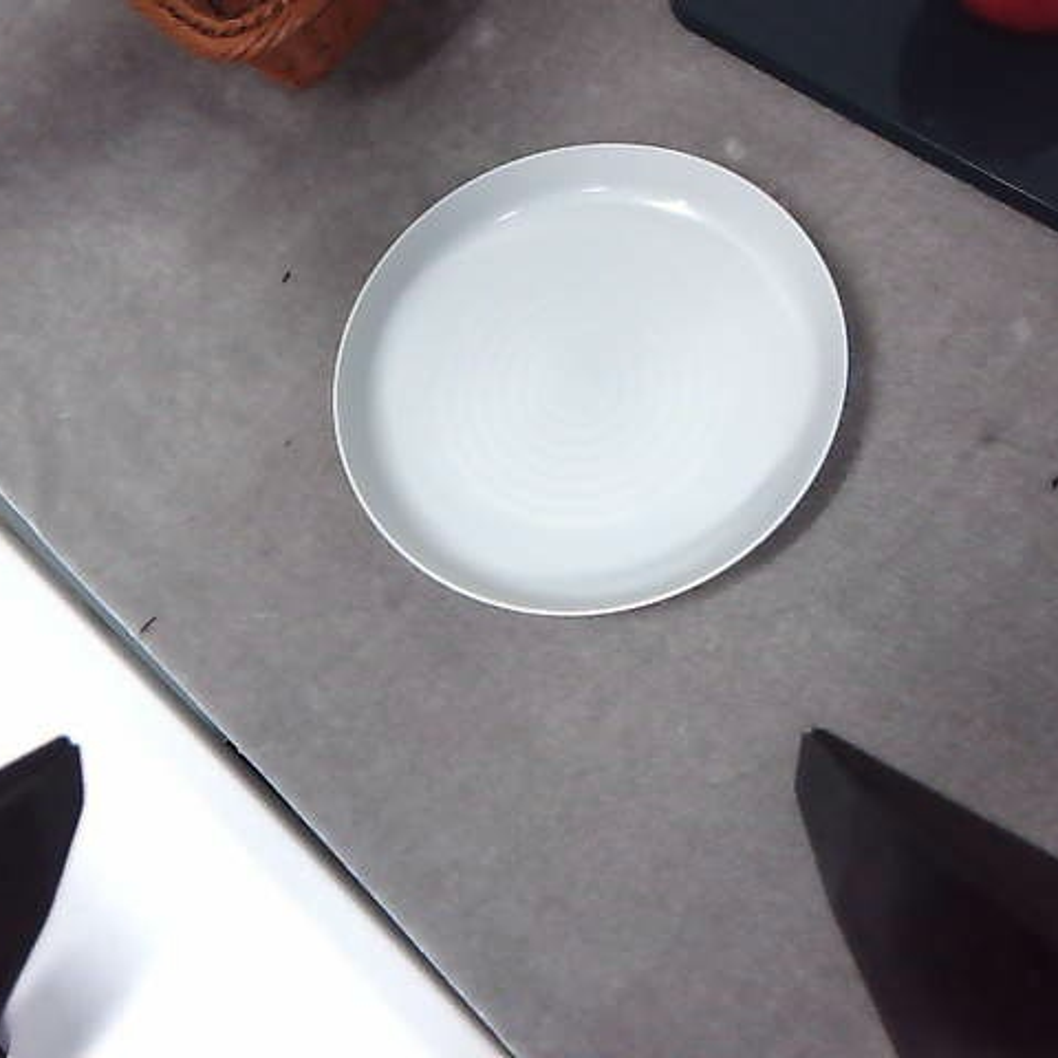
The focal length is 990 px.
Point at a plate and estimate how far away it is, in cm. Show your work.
Position in the image: (594, 375)
Edges: (333, 380), (847, 380)
Size in pixels = 847 − 333 = 514 px
Physical size ≈ 18.6 cm
Depth = focal length × physical size / size in pixels = 990 × 18.6 / 514 = 35.8 cm
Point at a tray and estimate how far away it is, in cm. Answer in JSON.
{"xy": [953, 100], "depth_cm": 36.4}
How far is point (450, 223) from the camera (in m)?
0.399
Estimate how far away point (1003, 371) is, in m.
0.338
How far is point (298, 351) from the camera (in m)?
0.417
